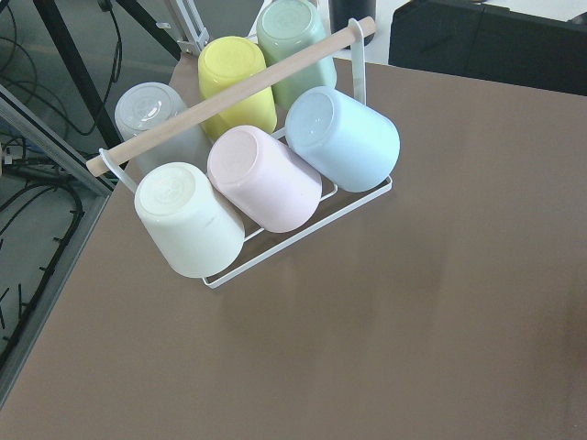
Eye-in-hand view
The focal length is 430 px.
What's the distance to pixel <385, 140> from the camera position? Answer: 35.5 cm
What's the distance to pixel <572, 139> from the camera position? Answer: 45.8 cm
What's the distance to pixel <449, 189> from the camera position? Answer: 45.6 cm
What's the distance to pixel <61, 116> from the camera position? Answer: 166.7 cm
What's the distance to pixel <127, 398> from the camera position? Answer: 41.9 cm
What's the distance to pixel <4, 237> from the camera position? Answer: 142.2 cm
